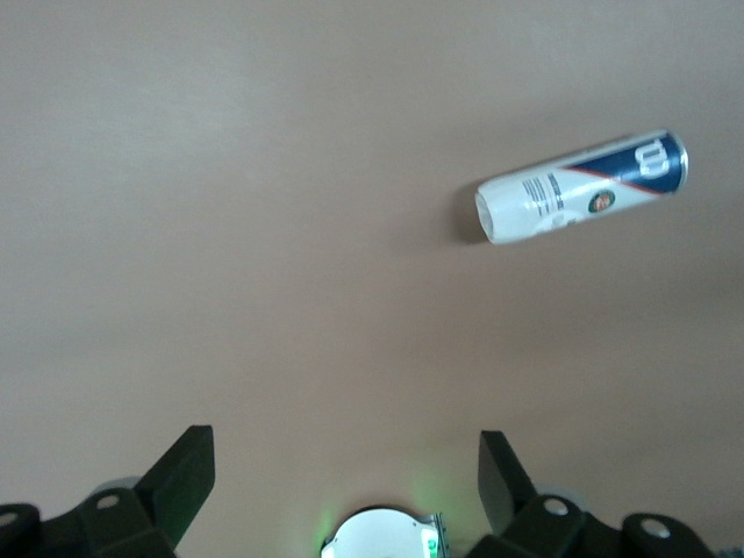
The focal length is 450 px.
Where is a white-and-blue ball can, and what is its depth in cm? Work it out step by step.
Location: (582, 186)
Opposite edges: (479, 217), (686, 155)
Size in the image = √((686 − 479)² + (217 − 155)²) = 216 px
True size ≈ 22.2 cm
Distance from the camera = focal length × true size / size in the image = 450 × 22.2 / 216 = 46.2 cm
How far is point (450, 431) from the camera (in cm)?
66.2
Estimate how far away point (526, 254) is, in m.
0.574
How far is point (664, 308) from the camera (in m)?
0.614
